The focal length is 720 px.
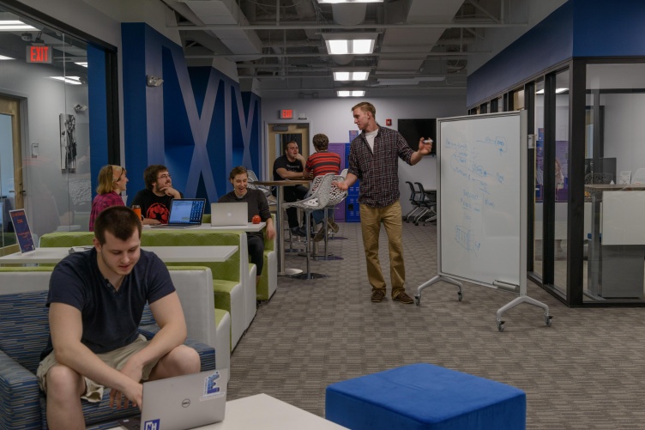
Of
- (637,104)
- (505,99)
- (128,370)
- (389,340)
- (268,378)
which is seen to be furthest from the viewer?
(505,99)

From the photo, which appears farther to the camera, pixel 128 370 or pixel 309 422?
pixel 128 370

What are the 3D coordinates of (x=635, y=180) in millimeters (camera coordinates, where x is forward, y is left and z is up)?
(6254, -2710, 297)

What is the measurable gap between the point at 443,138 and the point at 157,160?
3.79m

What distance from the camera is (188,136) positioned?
1098 centimetres

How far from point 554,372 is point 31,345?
3.00 meters

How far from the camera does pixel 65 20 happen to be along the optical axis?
6586 millimetres

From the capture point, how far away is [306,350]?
4953 millimetres

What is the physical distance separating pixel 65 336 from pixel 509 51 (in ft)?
24.9

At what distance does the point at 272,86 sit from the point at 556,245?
11.2 m

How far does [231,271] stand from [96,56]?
12.5ft

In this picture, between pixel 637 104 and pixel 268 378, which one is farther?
pixel 637 104

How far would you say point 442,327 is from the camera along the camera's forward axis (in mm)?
5609

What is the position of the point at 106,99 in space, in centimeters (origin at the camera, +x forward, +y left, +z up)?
(795, 238, 127)

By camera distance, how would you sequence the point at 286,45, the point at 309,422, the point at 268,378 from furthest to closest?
the point at 286,45
the point at 268,378
the point at 309,422

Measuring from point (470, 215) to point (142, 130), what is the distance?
399cm

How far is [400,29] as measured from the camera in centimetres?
933

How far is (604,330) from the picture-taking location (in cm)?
545

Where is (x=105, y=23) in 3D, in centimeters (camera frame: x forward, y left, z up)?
(762, 229, 202)

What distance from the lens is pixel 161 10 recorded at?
884 cm

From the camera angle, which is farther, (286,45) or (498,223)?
(286,45)

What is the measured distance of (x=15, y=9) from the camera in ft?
18.5

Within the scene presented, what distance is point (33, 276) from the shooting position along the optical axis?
3.54 metres
